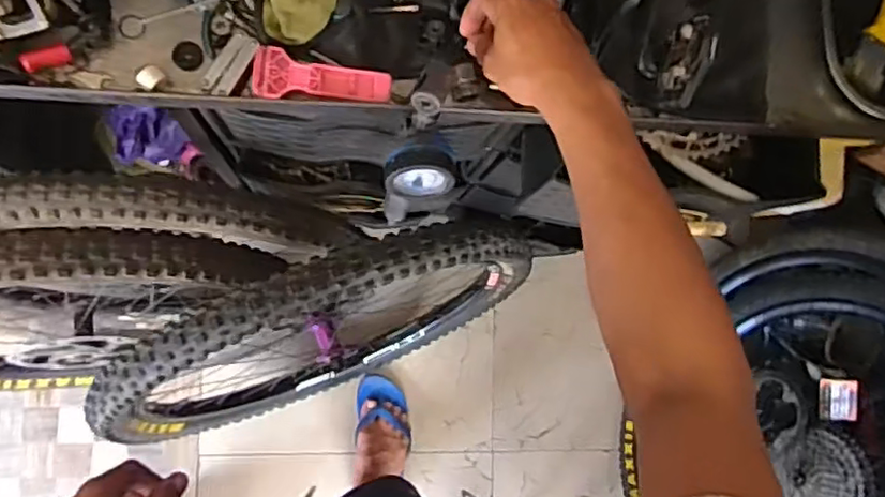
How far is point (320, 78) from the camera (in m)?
0.599
